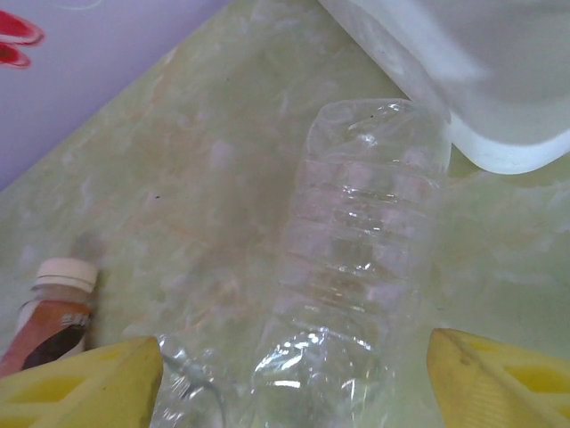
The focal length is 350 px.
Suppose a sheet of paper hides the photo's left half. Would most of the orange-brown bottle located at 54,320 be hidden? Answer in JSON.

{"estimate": "yes"}

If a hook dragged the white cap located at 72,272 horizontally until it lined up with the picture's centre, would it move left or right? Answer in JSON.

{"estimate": "right"}

